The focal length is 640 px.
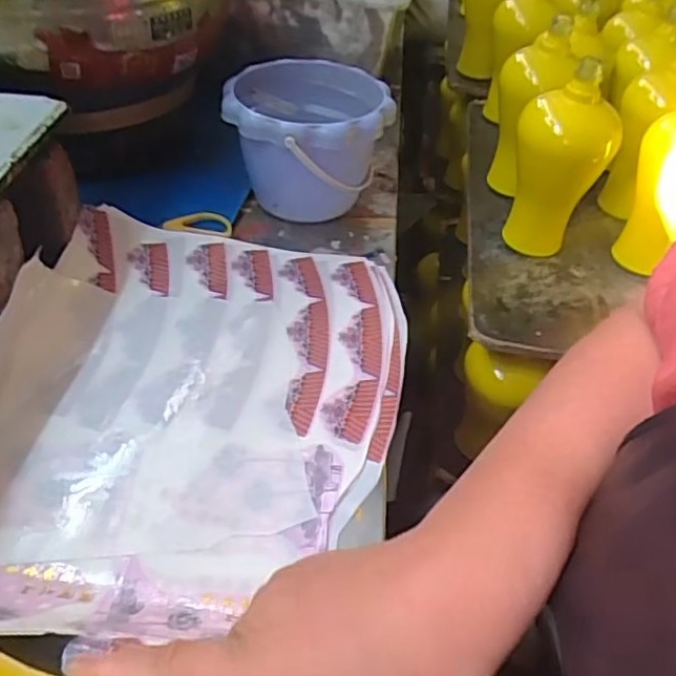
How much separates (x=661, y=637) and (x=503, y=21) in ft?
3.209

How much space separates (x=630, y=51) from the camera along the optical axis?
0.884 metres

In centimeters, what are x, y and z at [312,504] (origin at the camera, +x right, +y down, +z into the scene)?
(-1.6, 10.5, 40.4)

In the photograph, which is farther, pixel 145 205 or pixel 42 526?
pixel 145 205

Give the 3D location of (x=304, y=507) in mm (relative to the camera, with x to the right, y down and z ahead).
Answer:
(-21, 106, 401)

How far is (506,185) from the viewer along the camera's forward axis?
89.4cm

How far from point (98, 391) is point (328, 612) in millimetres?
290

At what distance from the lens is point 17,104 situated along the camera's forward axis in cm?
48.3

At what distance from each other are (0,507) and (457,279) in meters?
0.881

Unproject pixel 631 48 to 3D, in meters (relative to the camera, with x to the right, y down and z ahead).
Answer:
(0.398, -0.392, 0.879)

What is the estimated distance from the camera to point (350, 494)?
413mm

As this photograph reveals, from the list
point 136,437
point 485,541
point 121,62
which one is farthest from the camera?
point 121,62

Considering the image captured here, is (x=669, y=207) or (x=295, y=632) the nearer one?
(x=295, y=632)

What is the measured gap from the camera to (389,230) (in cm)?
65.6

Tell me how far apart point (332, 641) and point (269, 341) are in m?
0.316

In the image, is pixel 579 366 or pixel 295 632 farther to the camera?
pixel 579 366

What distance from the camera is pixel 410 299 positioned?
47.68 inches

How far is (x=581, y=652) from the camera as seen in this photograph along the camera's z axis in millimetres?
238

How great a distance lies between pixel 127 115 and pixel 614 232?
600mm

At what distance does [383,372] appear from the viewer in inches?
19.52

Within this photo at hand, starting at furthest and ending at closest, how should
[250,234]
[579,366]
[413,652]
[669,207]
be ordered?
[669,207] → [250,234] → [579,366] → [413,652]

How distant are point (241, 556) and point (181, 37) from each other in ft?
1.429

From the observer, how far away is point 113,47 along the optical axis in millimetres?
532
